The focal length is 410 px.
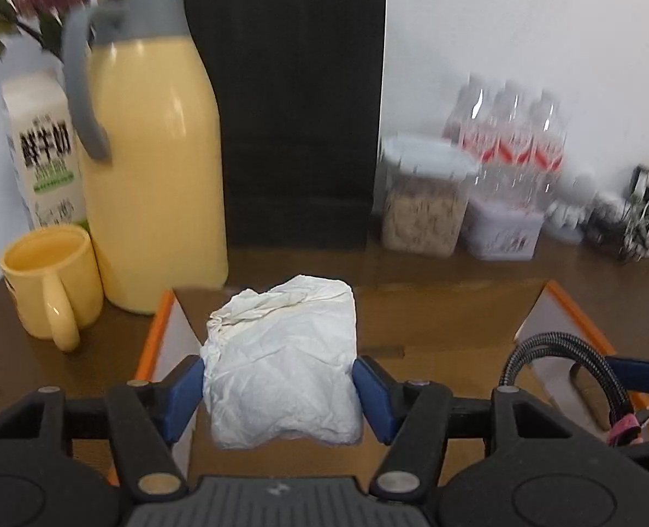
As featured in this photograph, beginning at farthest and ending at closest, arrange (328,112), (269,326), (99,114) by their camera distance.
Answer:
(328,112) → (99,114) → (269,326)

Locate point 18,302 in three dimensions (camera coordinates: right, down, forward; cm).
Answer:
(-27.7, 3.6, 29.6)

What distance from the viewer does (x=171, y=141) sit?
30.9 cm

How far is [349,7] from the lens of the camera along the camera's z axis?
0.373 metres

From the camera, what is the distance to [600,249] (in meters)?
0.584

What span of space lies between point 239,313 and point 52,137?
0.365m

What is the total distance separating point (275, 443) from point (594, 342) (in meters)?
0.257

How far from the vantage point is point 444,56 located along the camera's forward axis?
51.1cm

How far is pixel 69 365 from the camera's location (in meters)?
0.298

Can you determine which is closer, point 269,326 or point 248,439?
point 248,439

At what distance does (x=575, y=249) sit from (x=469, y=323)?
14.43 inches

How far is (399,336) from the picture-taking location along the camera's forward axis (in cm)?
34.5

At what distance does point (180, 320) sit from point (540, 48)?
0.620m

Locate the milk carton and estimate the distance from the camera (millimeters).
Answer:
(43, 151), 359 millimeters

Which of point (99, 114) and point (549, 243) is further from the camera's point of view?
point (549, 243)

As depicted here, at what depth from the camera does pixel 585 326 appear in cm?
28.2

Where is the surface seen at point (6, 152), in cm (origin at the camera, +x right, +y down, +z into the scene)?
(-52.1, -18.9, 50.8)

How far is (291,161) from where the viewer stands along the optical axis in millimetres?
462
